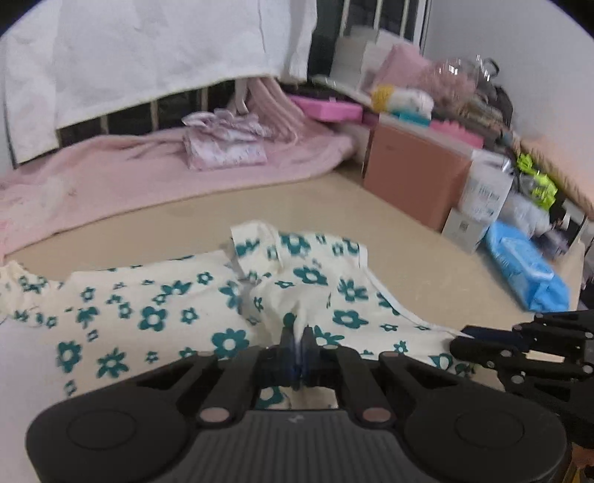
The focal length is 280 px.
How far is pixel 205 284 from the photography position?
239 mm

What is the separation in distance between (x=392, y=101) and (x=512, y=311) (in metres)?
0.390

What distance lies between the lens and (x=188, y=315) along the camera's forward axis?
21.3cm

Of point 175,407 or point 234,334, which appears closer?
point 175,407

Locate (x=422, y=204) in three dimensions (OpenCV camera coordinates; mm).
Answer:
(197, -104, 398)

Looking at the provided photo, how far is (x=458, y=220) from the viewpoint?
0.359 meters

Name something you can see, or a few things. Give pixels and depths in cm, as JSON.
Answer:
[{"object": "brown box", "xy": [412, 171], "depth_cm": 39.3}, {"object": "blue wipes pack", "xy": [526, 271], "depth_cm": 27.6}, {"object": "pink blanket", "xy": [148, 174], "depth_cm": 43.5}, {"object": "folded pink patterned garment", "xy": [222, 145], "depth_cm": 47.0}, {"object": "beige tabletop", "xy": [371, 222], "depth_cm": 39.7}, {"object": "white cloth", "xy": [148, 55], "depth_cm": 39.5}]

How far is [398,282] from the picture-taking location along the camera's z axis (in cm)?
29.7

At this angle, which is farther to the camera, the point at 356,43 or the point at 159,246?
the point at 356,43

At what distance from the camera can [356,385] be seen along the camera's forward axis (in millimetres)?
76

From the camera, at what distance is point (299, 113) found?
0.549 meters

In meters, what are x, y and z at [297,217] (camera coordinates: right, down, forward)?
(0.002, -0.076, 0.390)

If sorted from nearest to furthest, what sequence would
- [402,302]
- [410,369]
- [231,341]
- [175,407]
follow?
[175,407] < [410,369] < [231,341] < [402,302]

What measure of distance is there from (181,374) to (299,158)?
512 mm

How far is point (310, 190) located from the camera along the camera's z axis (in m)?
0.463

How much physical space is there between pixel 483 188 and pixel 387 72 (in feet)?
1.267

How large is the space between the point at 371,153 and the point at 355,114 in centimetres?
16.3

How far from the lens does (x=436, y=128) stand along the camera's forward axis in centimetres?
37.0
